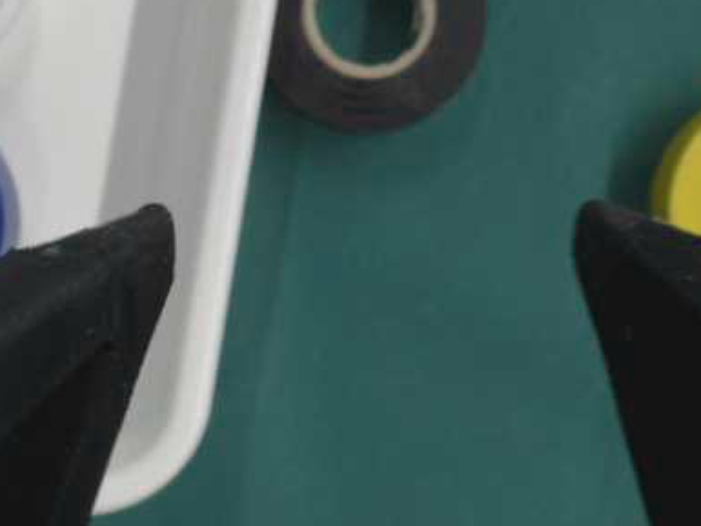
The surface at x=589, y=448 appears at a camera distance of 0.352m.
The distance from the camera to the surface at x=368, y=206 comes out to 0.343m.
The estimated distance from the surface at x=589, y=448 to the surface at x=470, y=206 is 0.081m.
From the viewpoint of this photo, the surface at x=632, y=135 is 0.347m away.
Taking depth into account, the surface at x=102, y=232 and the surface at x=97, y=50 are 0.203m apart.
